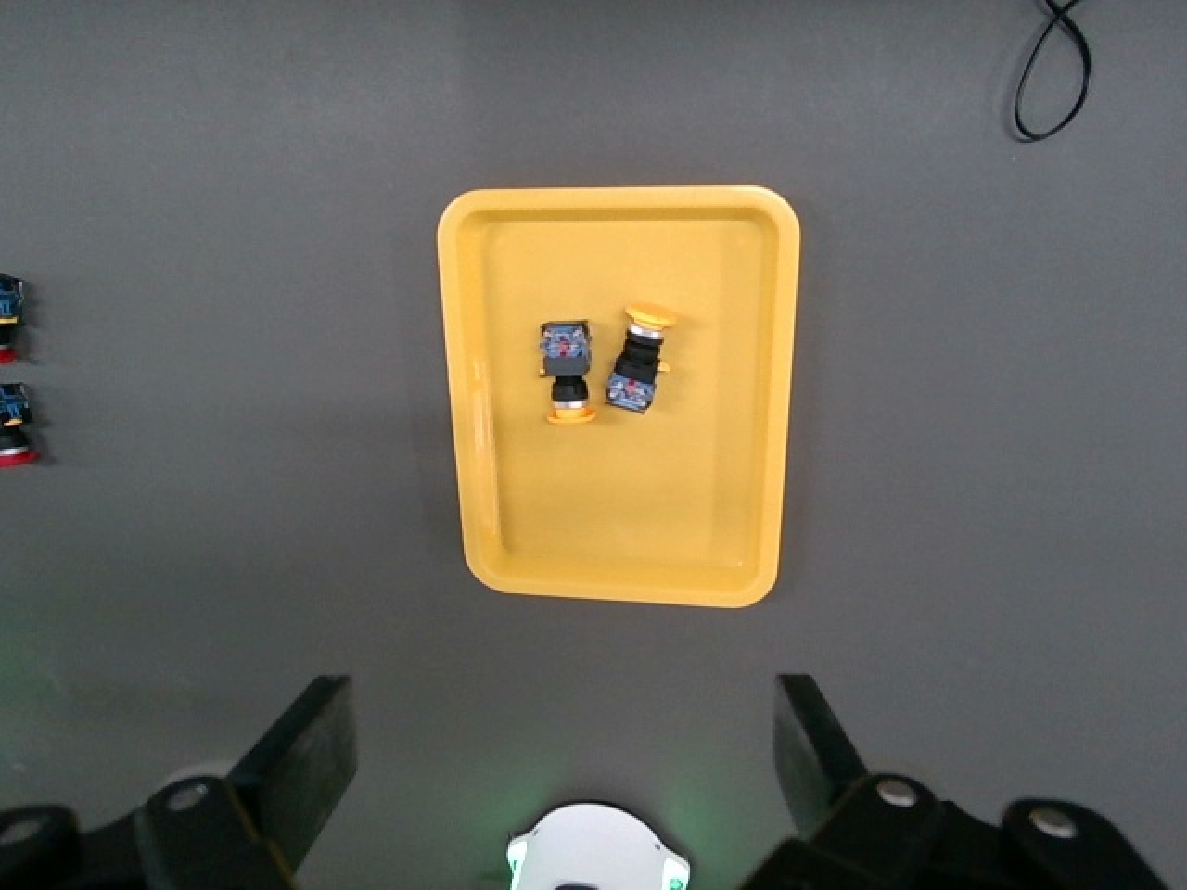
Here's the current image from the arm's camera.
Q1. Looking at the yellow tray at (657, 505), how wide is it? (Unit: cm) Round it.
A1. 27 cm.

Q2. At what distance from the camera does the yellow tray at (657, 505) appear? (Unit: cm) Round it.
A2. 62 cm.

